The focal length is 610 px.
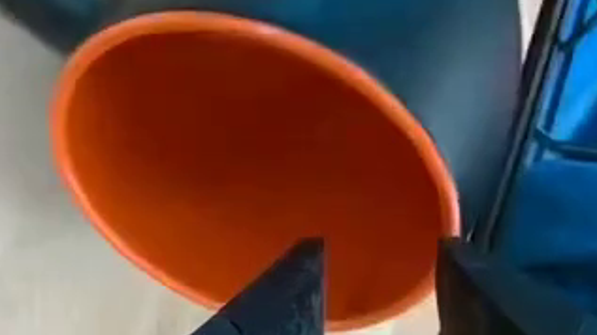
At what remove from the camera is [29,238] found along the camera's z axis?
17.4 cm

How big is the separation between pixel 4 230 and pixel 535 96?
0.307m

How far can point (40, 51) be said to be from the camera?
0.168 meters

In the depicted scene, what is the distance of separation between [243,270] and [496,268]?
0.284ft

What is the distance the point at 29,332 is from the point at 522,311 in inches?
5.89

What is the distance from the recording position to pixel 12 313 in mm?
173

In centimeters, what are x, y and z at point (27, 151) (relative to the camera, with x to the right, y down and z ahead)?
(-7.4, -0.4, 17.0)

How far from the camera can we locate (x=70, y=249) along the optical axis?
18.2cm

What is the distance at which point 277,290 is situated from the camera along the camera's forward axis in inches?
3.24

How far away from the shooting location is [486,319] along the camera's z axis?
3.15 inches

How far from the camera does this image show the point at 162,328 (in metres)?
0.209

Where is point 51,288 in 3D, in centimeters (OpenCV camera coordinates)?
(-7.2, 3.5, 18.1)

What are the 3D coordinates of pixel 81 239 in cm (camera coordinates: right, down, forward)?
(-6.4, 2.2, 18.5)

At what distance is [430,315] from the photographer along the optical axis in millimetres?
327

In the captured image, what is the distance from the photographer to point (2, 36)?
0.161 metres
